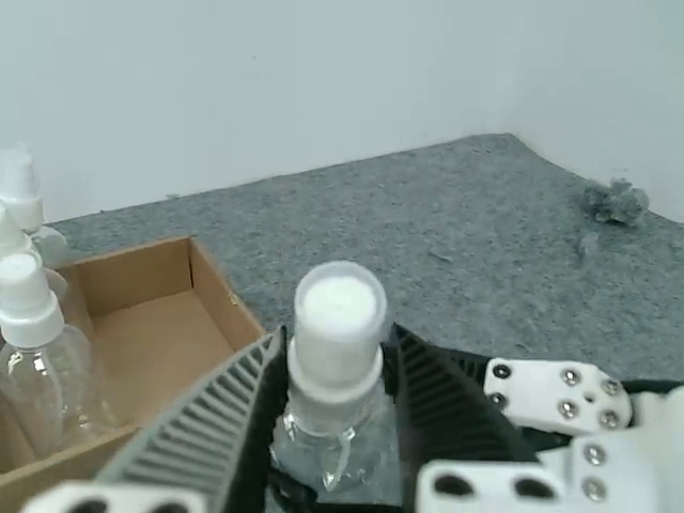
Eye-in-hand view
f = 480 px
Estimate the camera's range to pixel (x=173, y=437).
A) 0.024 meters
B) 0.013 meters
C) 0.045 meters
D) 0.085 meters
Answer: D
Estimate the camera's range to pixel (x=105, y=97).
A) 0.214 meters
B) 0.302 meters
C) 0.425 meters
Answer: C
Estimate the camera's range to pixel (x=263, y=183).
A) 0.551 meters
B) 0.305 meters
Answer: A
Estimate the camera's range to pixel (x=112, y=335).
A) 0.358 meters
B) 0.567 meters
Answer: A
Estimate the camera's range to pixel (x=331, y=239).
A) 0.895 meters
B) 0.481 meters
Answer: B
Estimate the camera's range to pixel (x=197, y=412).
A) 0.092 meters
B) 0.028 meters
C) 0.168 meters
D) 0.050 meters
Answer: A
